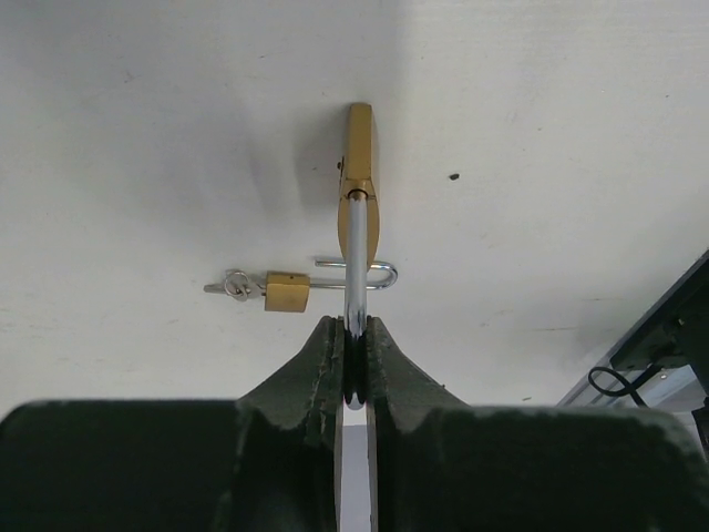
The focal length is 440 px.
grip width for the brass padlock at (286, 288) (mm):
25
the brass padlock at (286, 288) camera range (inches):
10
